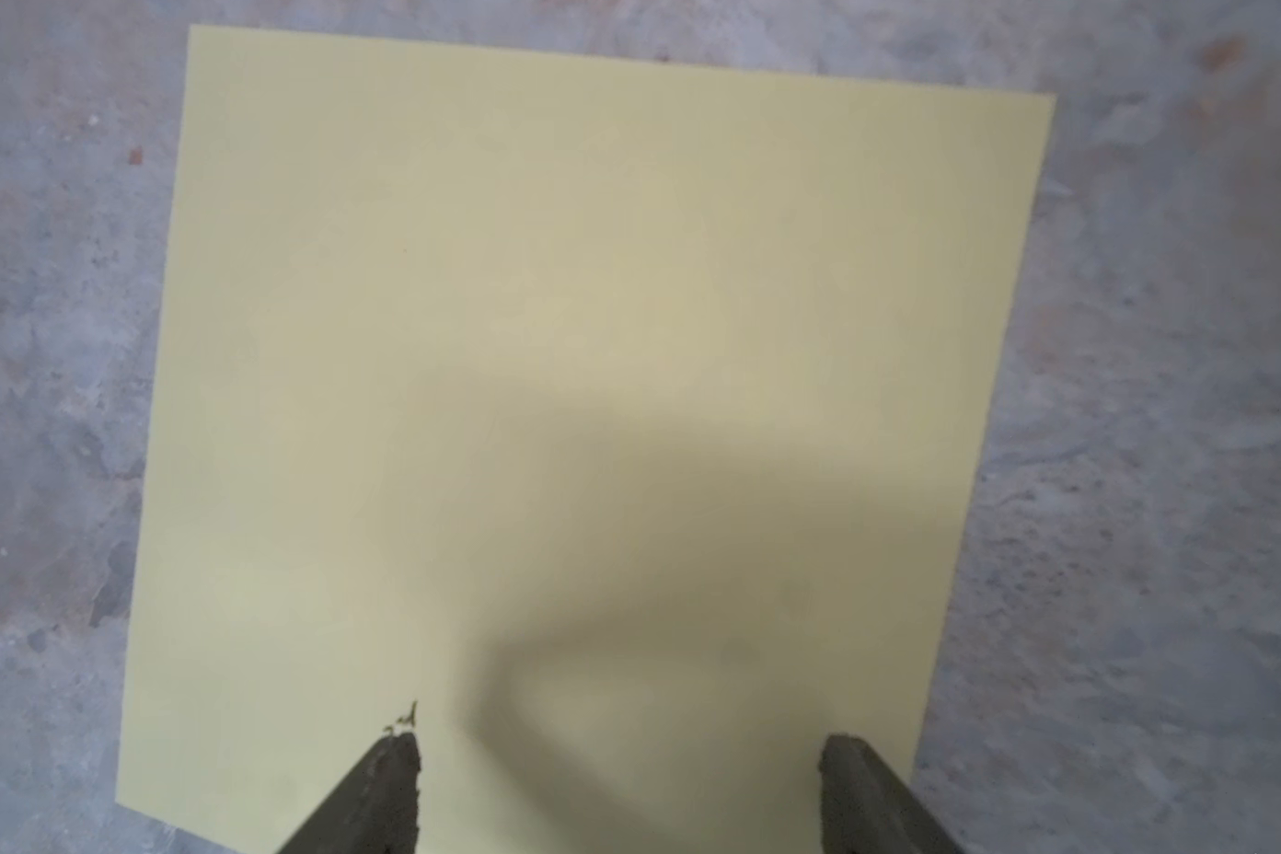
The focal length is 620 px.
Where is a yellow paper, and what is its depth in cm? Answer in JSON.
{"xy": [583, 322], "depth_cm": 10.3}
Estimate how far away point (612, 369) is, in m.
0.102
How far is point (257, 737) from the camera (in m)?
0.120
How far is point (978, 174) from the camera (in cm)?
9.0
